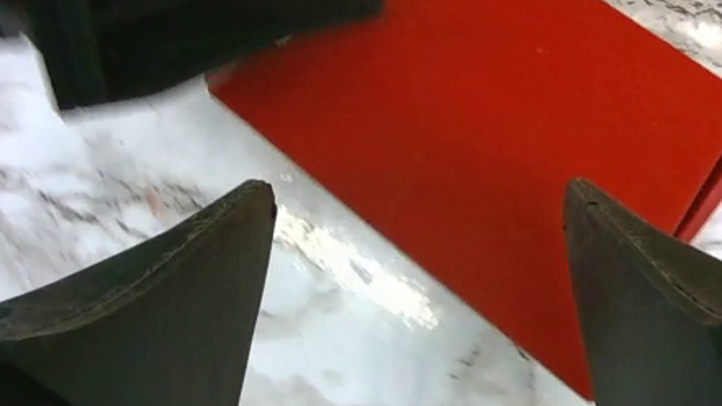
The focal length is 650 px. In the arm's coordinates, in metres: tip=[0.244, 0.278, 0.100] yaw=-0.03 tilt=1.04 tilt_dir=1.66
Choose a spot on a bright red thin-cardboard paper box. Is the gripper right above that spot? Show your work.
Bright red thin-cardboard paper box: pixel (449, 115)
Where the gripper would land: (447, 198)
Error right in the picture ~ 0.000 m
Error up in the picture ~ 0.024 m
Picture right, in the arm's axes = (cos(yaw), sin(yaw)) = (cos(-0.03), sin(-0.03)) = (1.000, -0.030)
Picture up, in the arm's axes = (-sin(yaw), cos(yaw)) = (0.030, 1.000)
Move = error right * picture right + error up * picture up = 0.000 * (1.000, -0.030) + 0.024 * (0.030, 1.000) = (0.001, 0.024) m
Target = tip + move = (0.244, 0.278) + (0.001, 0.024) = (0.245, 0.302) m
Distance to move = sqrt(0.001**2 + 0.024**2) = 0.024 m
Lined up (within 0.02 m)? 0.024 >= 0.02, so no
